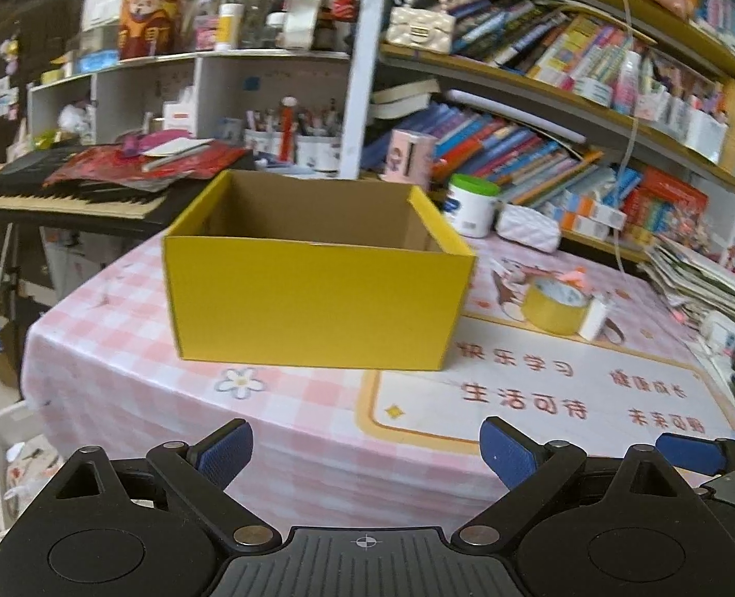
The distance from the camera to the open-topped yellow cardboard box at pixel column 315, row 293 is 29.3 cm.
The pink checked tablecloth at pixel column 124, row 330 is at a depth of 33.1 cm.
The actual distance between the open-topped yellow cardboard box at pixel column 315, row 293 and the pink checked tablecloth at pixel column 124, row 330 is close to 21.0 cm.
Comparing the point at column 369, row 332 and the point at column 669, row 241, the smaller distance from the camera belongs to the point at column 369, row 332.
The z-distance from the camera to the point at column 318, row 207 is 47.2 cm.
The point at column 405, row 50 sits 63.7 cm from the camera.
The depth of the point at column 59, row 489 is 5.9 cm.
